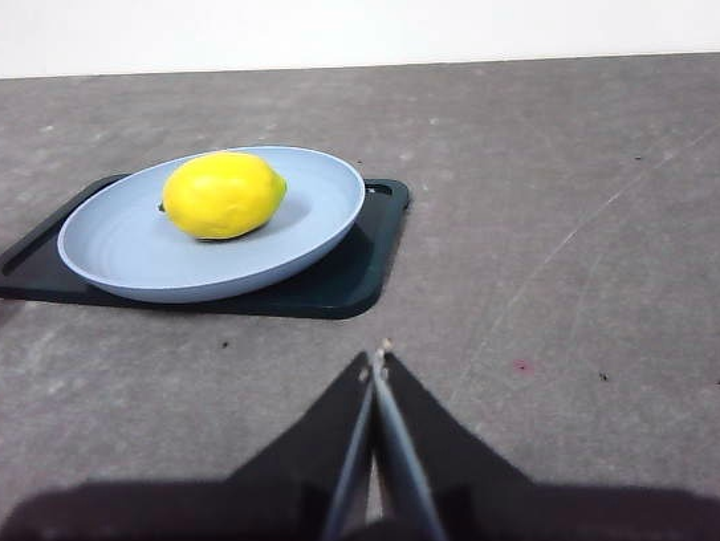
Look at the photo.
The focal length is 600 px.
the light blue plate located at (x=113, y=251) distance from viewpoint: 413 mm
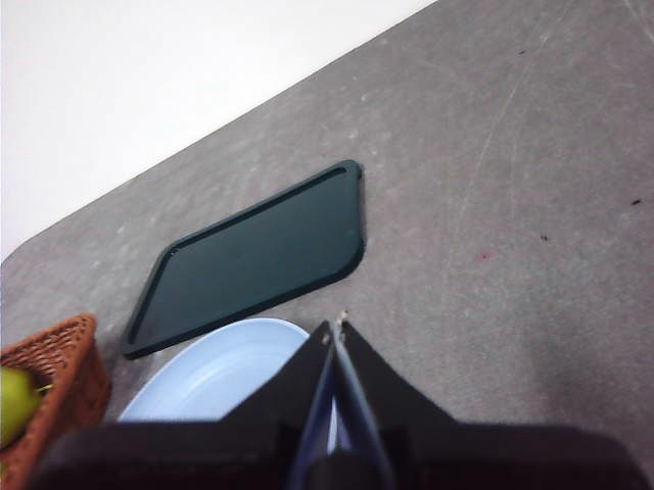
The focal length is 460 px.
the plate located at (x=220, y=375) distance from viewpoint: 357 mm
